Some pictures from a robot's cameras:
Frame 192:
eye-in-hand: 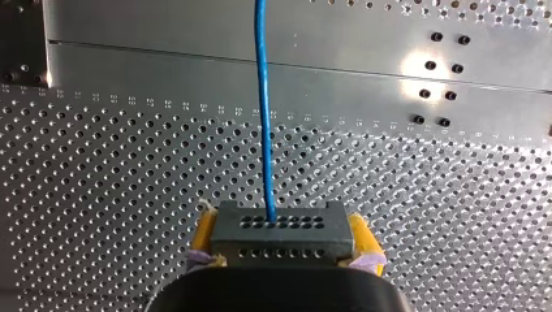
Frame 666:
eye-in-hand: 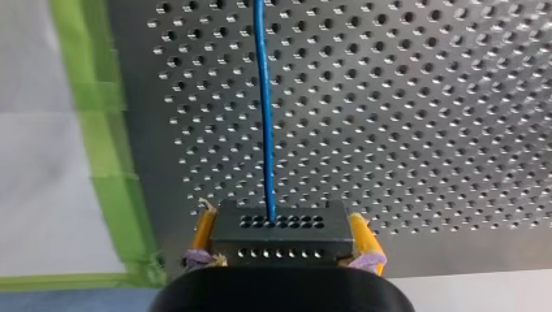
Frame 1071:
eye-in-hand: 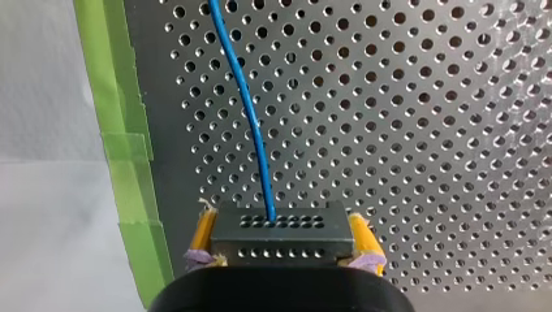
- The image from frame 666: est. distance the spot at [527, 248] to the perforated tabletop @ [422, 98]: 8.6 inches
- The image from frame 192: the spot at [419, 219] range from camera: 19.3 inches
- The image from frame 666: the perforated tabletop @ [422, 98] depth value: 12.8 inches
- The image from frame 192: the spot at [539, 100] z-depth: 17.5 inches
